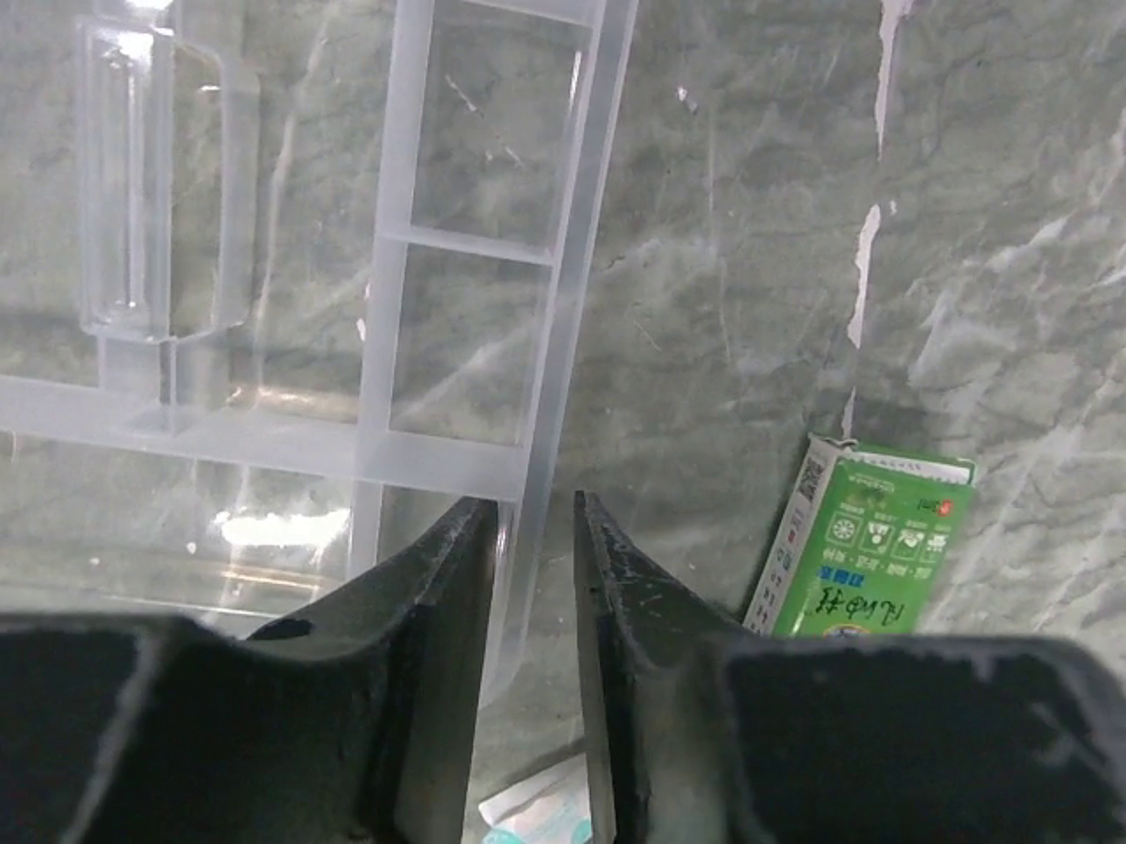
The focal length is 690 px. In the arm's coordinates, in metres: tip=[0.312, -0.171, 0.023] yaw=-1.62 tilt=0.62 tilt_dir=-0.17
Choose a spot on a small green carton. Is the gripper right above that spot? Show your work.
Small green carton: pixel (873, 514)
Spot straight below the gripper: (564, 503)
Error right in the picture ≈ 0.065 m
Error up in the picture ≈ 0.000 m
Picture right, in the arm's axes = (cos(yaw), sin(yaw)) = (cos(-1.62), sin(-1.62)) = (-0.049, -0.999)
Picture up, in the arm's axes = (-sin(yaw), cos(yaw)) = (0.999, -0.049)
Move = error right · picture right + error up · picture up = 0.065 · (-0.049, -0.999) + 0.000 · (0.999, -0.049) = (-0.003, -0.065) m
Goal = tip + move = (0.312, -0.171) + (-0.003, -0.065) = (0.309, -0.236) m
Distance to move = √((-0.003)² + (-0.065)²) = 0.065 m
Lined up (within 0.02 m)? 0.065 ≥ 0.02, so no
